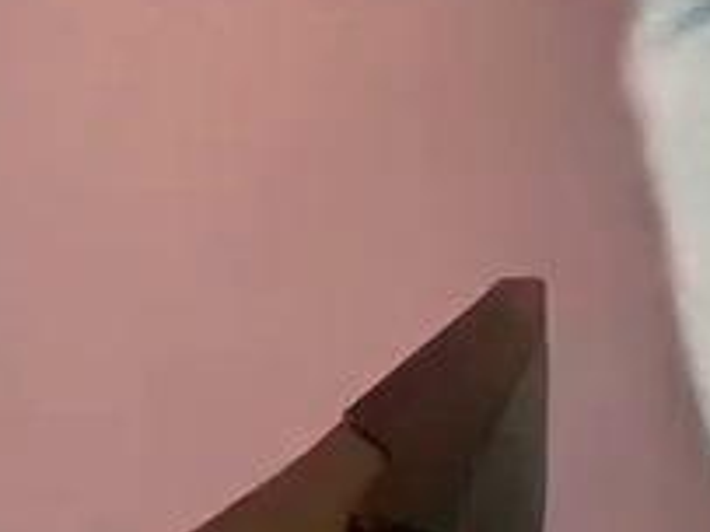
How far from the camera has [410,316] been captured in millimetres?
225

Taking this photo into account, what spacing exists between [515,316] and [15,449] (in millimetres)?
177

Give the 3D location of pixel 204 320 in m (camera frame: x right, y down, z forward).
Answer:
(-0.029, 0.010, 0.242)

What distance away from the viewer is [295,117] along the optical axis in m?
0.250

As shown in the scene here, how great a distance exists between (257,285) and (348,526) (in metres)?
0.178

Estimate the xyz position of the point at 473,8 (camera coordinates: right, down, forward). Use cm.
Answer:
(2.6, -5.5, 24.0)

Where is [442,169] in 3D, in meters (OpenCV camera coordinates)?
(0.018, -0.020, 0.232)

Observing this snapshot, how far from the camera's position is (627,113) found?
219 mm

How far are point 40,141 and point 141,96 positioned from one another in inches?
1.05

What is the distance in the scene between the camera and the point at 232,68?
260 mm

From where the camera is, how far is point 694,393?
19.7 cm

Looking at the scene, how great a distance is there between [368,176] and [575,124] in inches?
1.75

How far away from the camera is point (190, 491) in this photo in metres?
0.230

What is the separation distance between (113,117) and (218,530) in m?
0.215

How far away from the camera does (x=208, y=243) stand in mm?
248

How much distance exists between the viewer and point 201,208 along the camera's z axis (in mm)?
251

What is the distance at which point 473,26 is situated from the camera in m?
0.239

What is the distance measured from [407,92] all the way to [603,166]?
0.154ft
